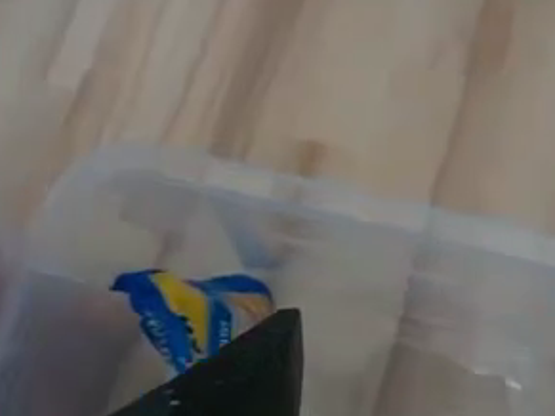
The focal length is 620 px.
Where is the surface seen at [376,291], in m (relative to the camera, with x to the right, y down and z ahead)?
(0.058, 0.048, 0.354)

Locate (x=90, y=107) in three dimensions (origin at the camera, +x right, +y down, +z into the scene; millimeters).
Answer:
(-114, -62, 414)

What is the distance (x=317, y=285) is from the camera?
36.0cm

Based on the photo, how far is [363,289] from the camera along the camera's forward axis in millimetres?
355

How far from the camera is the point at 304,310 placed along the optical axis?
0.359 m

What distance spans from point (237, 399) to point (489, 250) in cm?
15.7

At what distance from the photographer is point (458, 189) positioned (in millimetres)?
359

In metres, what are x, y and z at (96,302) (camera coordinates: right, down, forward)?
(-0.101, 0.054, 0.371)

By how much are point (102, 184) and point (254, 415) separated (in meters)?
0.176

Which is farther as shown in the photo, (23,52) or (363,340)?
(23,52)

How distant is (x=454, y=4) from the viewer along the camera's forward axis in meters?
0.389

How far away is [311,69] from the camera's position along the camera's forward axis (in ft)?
1.295

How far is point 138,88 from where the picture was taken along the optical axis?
41.2cm

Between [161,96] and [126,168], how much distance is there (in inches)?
7.20

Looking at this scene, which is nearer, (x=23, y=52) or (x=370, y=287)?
(x=370, y=287)

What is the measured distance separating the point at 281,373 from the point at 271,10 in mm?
354

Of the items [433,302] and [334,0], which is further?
[334,0]

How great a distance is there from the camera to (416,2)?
394 mm

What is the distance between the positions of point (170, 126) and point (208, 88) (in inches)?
1.32

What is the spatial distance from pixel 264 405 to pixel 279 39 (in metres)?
0.348

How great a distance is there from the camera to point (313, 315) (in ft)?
1.171
